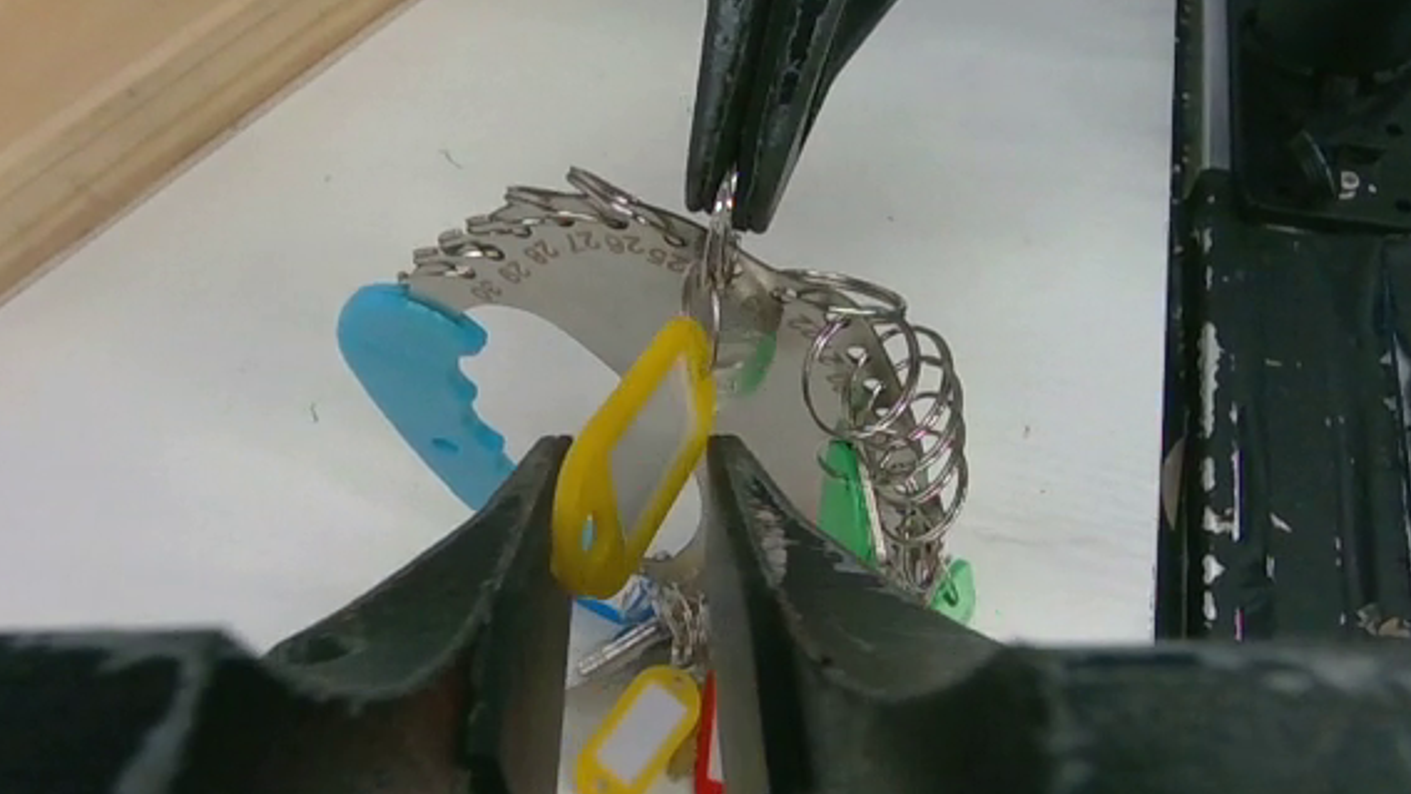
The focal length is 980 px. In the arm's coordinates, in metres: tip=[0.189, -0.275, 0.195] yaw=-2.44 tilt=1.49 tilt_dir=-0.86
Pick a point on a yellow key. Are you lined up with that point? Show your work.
Yellow key: pixel (628, 466)
Spot straight below the gripper: (735, 730)
Offset right in the picture ≈ 0.002 m
Offset up in the picture ≈ -0.013 m (as if seen from straight overhead; perspective puts the point's pixel above the landing spot)
Picture right, in the arm's axes = (cos(yaw), sin(yaw)) = (cos(-2.44), sin(-2.44)) = (-0.764, -0.645)
Picture up, in the arm's axes = (-sin(yaw), cos(yaw)) = (0.645, -0.764)
Move = offset right × picture right + offset up × picture up = 0.002 × (-0.764, -0.645) + (-0.013) × (0.645, -0.764) = (-0.010, 0.009) m
Goal = tip + move = (0.189, -0.275) + (-0.010, 0.009) = (0.179, -0.266) m
Distance to move = √((-0.010)² + 0.009²) = 0.013 m
Lined up (within 0.02 m)? 0.013 < 0.02, so yes
